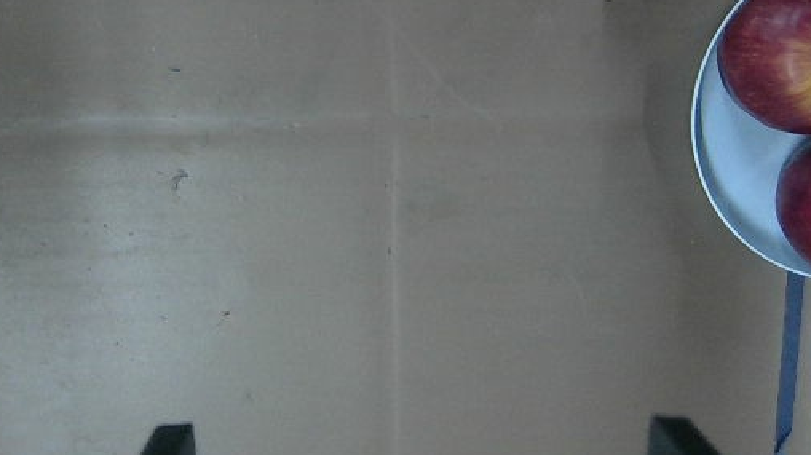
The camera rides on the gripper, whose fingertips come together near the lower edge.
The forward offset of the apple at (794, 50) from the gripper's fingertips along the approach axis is 187 millimeters.
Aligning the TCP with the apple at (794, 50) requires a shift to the right.
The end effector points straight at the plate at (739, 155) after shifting 194 millimeters right and 44 millimeters up.
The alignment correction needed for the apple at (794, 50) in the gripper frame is 186 millimeters right and 97 millimeters up.
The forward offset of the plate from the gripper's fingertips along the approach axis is 250 millimeters.
